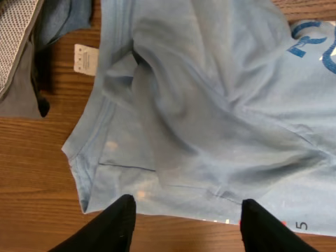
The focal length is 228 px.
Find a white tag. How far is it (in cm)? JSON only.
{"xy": [85, 57], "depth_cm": 21.4}
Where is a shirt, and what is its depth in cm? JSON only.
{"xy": [231, 105], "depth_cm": 22.4}
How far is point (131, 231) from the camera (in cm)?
9.3
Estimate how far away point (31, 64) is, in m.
0.170
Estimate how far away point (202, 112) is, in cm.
22.8
